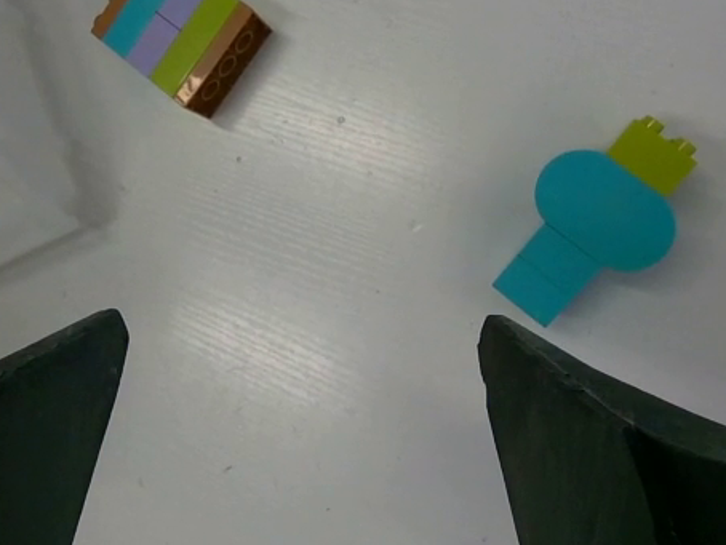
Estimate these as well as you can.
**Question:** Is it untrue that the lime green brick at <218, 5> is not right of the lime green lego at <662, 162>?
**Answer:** No.

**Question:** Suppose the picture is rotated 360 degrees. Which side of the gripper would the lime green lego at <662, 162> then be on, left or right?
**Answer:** Right.

